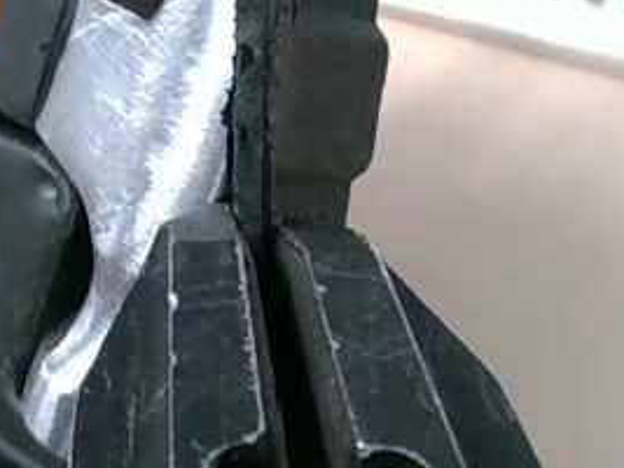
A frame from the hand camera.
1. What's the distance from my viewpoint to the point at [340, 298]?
0.078 m
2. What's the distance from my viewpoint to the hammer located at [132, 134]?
0.109 m
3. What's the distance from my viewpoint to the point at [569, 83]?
0.275 m
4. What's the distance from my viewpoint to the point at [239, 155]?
0.099 m
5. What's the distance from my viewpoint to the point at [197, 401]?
0.065 m
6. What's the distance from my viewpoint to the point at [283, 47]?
0.096 m
